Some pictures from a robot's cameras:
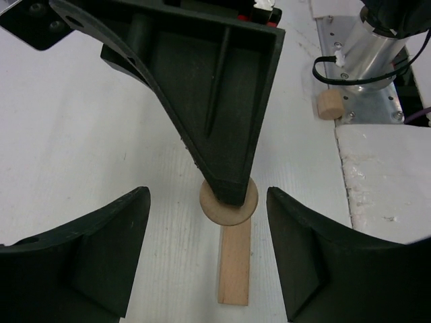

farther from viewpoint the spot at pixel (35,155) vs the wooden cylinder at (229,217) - The spot at pixel (35,155).
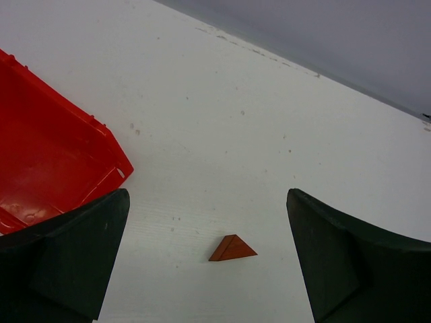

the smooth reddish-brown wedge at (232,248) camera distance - 33.6 centimeters.
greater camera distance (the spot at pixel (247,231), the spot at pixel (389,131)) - The spot at pixel (389,131).
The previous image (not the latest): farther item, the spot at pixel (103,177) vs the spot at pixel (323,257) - The spot at pixel (103,177).
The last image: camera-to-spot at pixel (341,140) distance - 54.8 centimeters.
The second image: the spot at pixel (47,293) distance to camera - 7.9 centimeters.
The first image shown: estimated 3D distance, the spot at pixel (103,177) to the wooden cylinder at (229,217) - 24.8 centimeters.
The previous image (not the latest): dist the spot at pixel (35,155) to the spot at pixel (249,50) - 33.8 centimeters.
